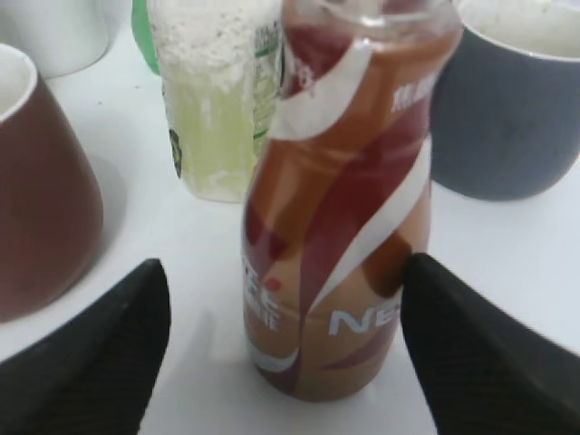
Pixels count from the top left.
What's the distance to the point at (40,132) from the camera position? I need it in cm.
roughly 15.9 cm

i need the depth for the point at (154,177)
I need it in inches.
roughly 9.6 in

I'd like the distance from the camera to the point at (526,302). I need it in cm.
roughly 19.7 cm

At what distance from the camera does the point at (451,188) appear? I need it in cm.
roughly 24.4 cm

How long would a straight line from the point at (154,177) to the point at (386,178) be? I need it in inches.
roughly 6.9 in

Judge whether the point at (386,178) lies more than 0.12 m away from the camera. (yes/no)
no

